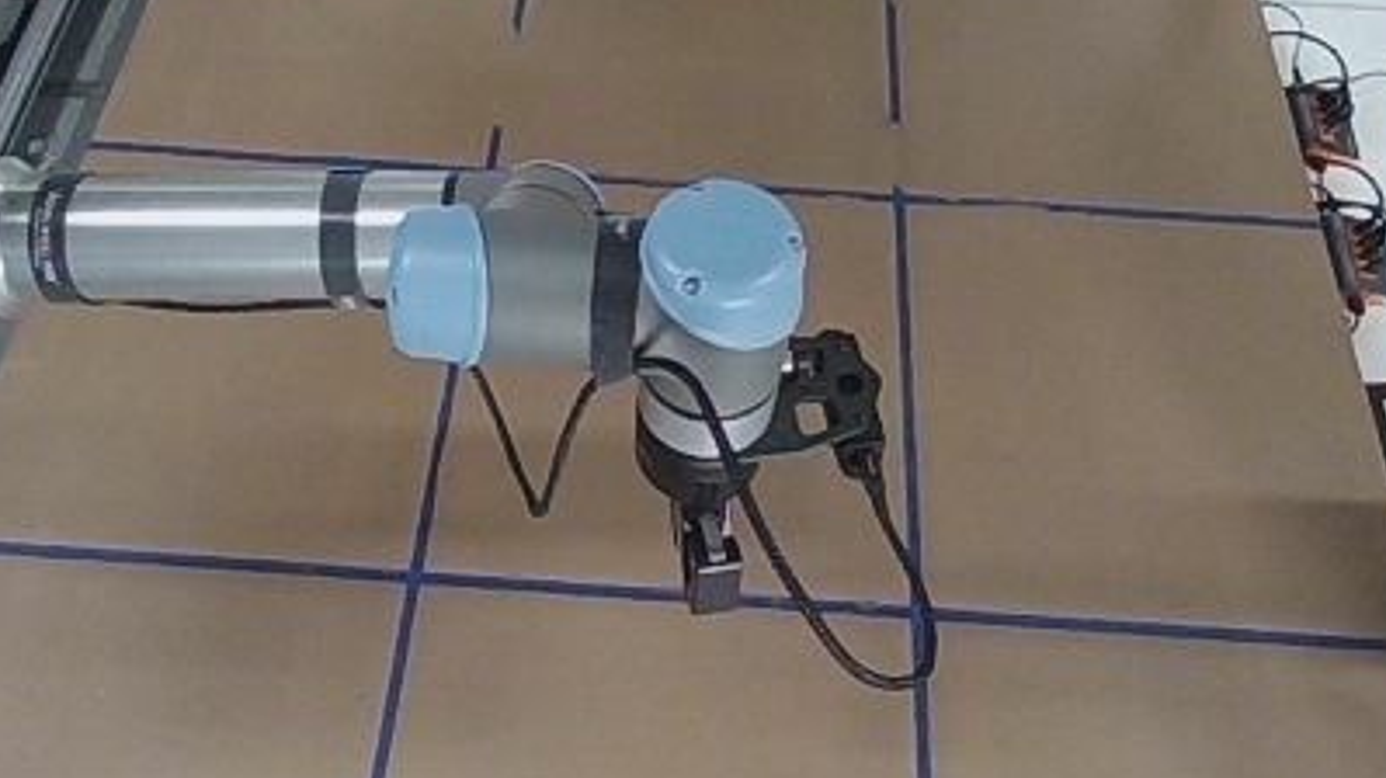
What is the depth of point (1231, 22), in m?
1.37
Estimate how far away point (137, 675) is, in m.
0.98
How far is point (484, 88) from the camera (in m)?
1.32
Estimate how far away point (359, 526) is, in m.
1.05
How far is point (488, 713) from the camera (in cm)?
96.4
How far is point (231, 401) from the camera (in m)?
1.12
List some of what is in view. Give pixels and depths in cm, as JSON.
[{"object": "black power strip orange", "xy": [1321, 112], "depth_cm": 138.7}]
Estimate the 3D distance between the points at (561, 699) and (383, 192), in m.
0.46
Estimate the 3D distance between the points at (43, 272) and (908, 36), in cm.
90.8
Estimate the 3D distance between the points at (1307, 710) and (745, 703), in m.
0.42
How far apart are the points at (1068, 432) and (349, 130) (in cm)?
73.8
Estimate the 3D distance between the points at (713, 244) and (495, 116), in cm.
75.7
